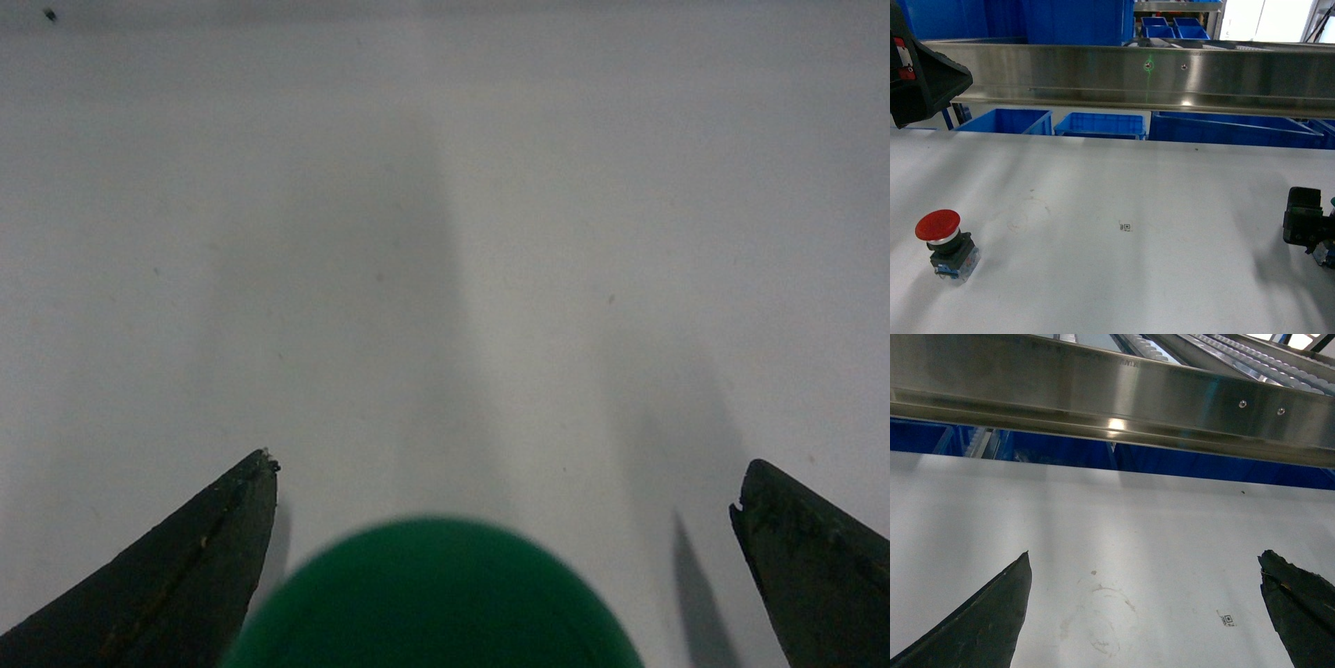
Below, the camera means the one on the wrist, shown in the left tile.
In image terms, is the green-capped push-button seen at x=434, y=597 left of the end effector?
(A) No (B) Yes
Answer: (B) Yes
